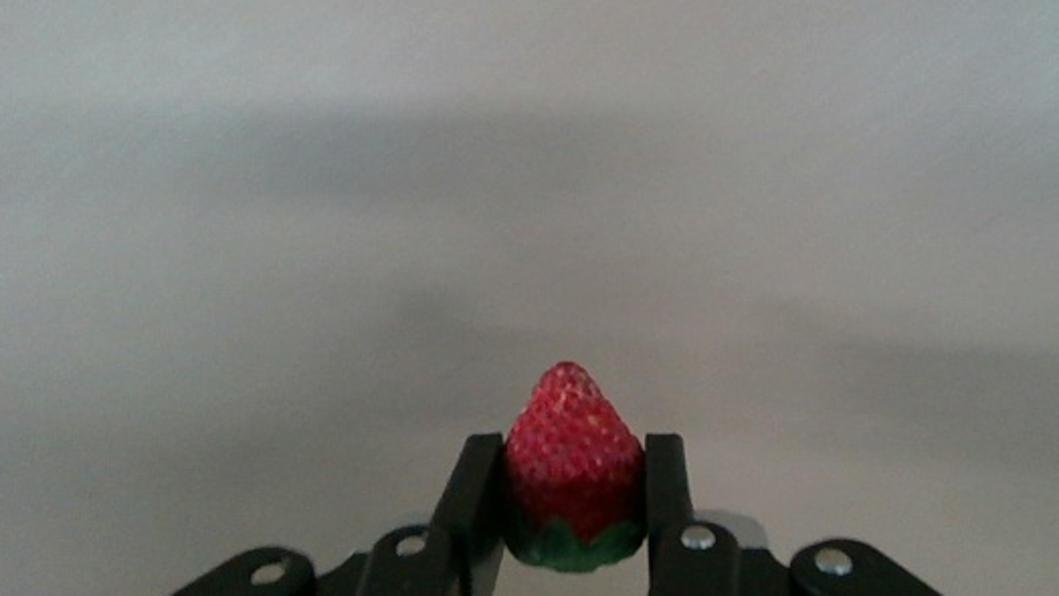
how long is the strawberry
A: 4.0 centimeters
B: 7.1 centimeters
A
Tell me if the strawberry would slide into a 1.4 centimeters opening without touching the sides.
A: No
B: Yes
A
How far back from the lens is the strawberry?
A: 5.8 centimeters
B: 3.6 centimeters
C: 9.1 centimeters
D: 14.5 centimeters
D
